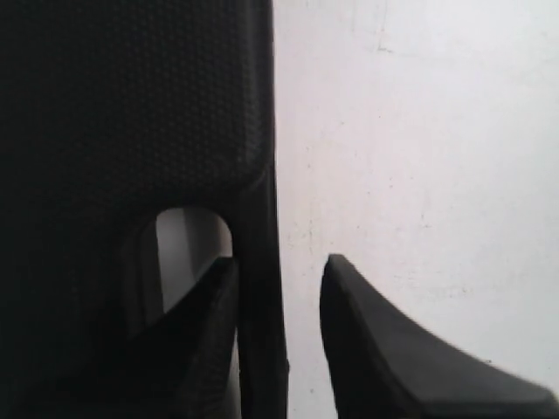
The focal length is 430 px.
> camera to the spot at column 323, row 305 distance pls
[a] 41 centimeters [b] 11 centimeters [c] 77 centimeters [d] 21 centimeters
b
> What's the distance from my viewpoint to the spot at column 183, row 367?
[a] 6 centimeters [b] 14 centimeters
a
> the spot at column 340, row 59 further than 21 centimeters from cam
[a] No [b] Yes
a
> Tell me the distance from the camera to the spot at column 227, row 81.
[a] 9 centimeters [b] 6 centimeters [c] 13 centimeters
a
